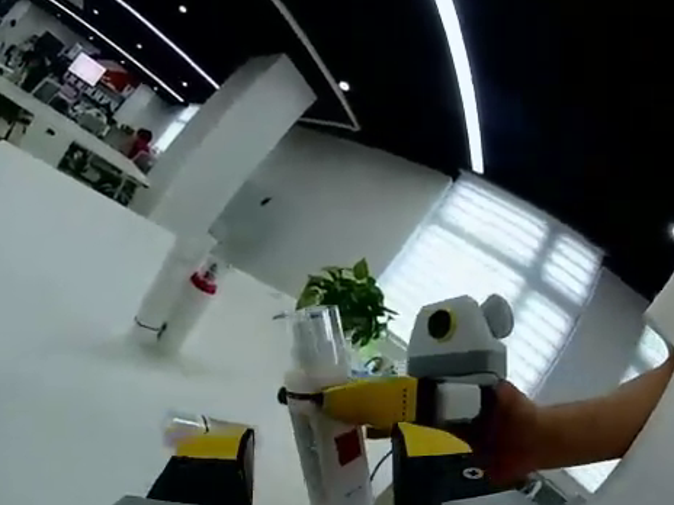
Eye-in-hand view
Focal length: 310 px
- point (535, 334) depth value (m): 2.16
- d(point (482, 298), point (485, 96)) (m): 1.72
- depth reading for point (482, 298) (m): 2.43
